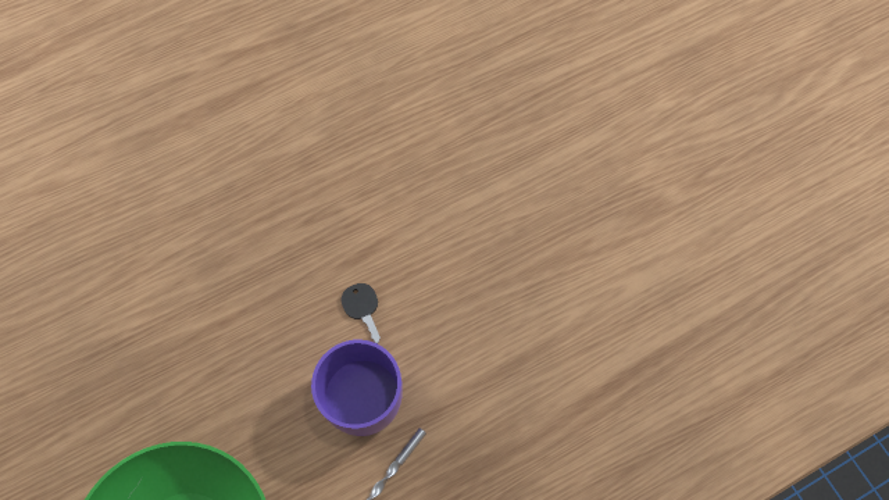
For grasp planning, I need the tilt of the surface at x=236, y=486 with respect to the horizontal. About 43°
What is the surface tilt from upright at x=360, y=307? About 90°
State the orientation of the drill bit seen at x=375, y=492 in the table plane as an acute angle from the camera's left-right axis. About 52°
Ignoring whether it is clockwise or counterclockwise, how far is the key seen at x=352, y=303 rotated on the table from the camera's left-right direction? About 66°
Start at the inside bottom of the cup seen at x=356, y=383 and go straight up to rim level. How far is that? About 41 mm
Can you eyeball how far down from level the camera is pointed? About 68°
